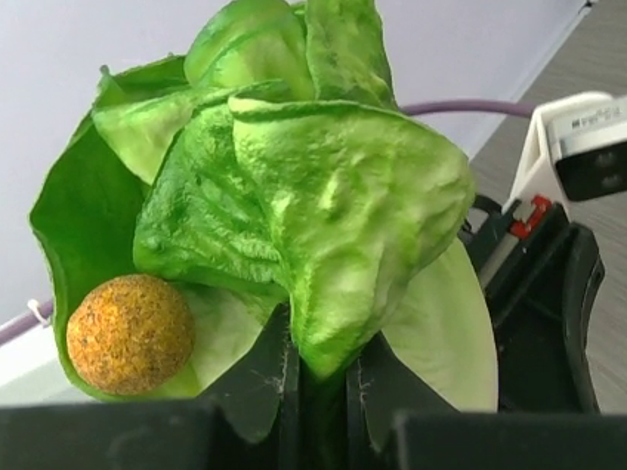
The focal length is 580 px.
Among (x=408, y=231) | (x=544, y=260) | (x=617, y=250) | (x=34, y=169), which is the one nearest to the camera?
(x=408, y=231)

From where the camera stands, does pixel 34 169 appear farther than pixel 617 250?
Yes

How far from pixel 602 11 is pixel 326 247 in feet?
2.472

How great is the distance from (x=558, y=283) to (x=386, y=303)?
6.30 inches

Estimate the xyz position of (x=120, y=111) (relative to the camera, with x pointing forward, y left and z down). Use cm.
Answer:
(12.7, 4.1, -2.7)

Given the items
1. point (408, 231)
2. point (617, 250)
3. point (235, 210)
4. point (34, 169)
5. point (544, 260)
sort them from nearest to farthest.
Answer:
1. point (408, 231)
2. point (235, 210)
3. point (544, 260)
4. point (617, 250)
5. point (34, 169)

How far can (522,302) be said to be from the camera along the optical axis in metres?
0.231

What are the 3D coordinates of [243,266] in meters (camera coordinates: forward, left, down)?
(0.123, 0.015, 0.007)

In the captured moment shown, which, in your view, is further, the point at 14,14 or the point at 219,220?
the point at 14,14

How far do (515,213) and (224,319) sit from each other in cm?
14.7

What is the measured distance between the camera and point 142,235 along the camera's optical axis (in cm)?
13.0

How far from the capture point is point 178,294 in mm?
135

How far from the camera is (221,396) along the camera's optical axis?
87mm

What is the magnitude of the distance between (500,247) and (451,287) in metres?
0.104

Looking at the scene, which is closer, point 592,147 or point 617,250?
point 592,147

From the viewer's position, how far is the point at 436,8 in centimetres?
71.6

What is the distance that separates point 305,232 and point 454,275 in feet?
0.189

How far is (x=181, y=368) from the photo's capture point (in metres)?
0.131

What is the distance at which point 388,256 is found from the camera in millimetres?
96

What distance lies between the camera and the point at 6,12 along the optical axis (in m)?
0.562

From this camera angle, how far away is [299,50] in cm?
12.3

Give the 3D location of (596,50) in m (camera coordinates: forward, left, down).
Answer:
(0.675, -0.337, -0.219)
